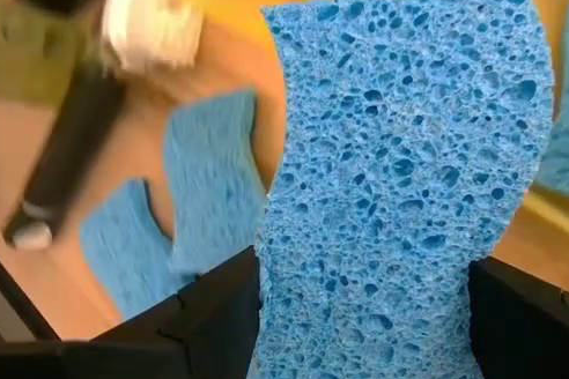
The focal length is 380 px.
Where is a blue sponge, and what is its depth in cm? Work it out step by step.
Position in the image: (419, 80)
Opposite edges: (270, 193), (523, 193)
Span in pixels = 523 - 270 = 253 px
Real span ≈ 6.0 cm
Depth = focal length × real span / span in pixels = 380 × 6.0 / 253 = 9.0 cm
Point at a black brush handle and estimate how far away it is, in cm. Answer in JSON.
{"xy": [95, 96], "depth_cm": 25.7}
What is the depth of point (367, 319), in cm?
9.2
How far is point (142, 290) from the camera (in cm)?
24.7
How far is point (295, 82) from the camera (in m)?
0.090
